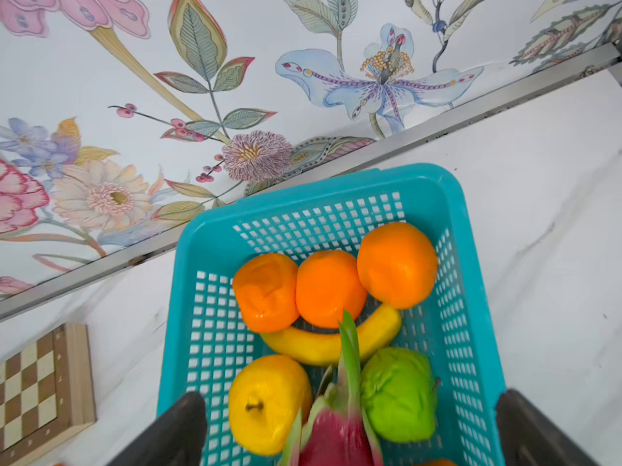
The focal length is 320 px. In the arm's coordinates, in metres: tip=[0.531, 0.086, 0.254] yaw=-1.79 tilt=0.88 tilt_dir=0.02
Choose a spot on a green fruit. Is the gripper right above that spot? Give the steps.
Green fruit: pixel (397, 380)
Where the gripper would land: (407, 380)
Error right in the image ≈ -0.009 m
Error up in the image ≈ 0.000 m
Image right, in the arm's axes = (cos(yaw), sin(yaw)) = (cos(-1.79), sin(-1.79)) = (-0.217, -0.976)
Image up, in the arm's axes = (-sin(yaw), cos(yaw)) = (0.976, -0.217)
Move = error right * image right + error up * image up = -0.009 * (-0.217, -0.976) + 0.000 * (0.976, -0.217) = (0.002, 0.009) m
Goal = tip + move = (0.531, 0.086) + (0.002, 0.009) = (0.533, 0.095) m
Distance to move = sqrt(0.002^2 + 0.009^2) = 0.009 m
Lined up (within 0.02 m)? 0.009 < 0.02, so yes
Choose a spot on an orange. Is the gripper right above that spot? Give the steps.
Orange: pixel (397, 257)
Where the gripper would land: (407, 380)
Error right in the image ≈ -0.002 m
Error up in the image ≈ 0.090 m
Image right, in the arm's axes = (cos(yaw), sin(yaw)) = (cos(-1.79), sin(-1.79)) = (-0.217, -0.976)
Image up, in the arm's axes = (-sin(yaw), cos(yaw)) = (0.976, -0.217)
Move = error right * image right + error up * image up = -0.002 * (-0.217, -0.976) + 0.090 * (0.976, -0.217) = (0.088, -0.018) m
Goal = tip + move = (0.531, 0.086) + (0.088, -0.018) = (0.619, 0.068) m
Distance to move = sqrt(0.088^2 + (-0.018)^2) = 0.090 m
Lined up (within 0.02 m)? 0.090 >= 0.02, so no
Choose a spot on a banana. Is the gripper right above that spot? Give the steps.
Banana: pixel (310, 347)
Where the gripper would land: (407, 380)
Error right in the image ≈ -0.095 m
Error up in the image ≈ 0.025 m
Image right, in the arm's axes = (cos(yaw), sin(yaw)) = (cos(-1.79), sin(-1.79)) = (-0.217, -0.976)
Image up, in the arm's axes = (-sin(yaw), cos(yaw)) = (0.976, -0.217)
Move = error right * image right + error up * image up = -0.095 * (-0.217, -0.976) + 0.025 * (0.976, -0.217) = (0.045, 0.087) m
Goal = tip + move = (0.531, 0.086) + (0.045, 0.087) = (0.576, 0.173) m
Distance to move = sqrt(0.045^2 + 0.087^2) = 0.098 m
Lined up (within 0.02 m)? 0.098 >= 0.02, so no
